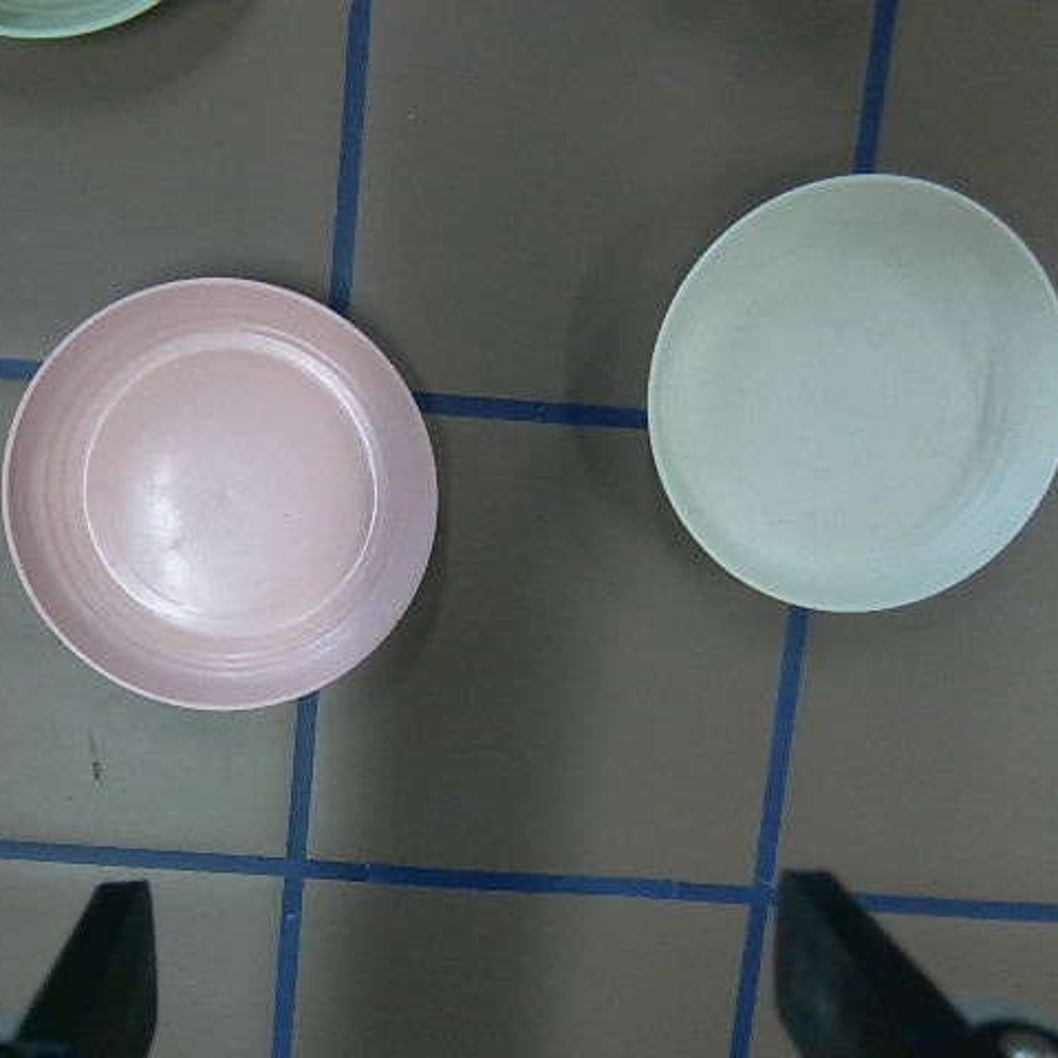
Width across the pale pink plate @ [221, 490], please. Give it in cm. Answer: 20.5 cm
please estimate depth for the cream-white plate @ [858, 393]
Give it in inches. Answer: 19.5 in
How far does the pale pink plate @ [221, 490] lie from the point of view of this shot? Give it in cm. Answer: 49.6 cm
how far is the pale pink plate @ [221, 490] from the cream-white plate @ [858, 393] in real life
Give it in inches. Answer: 12.3 in
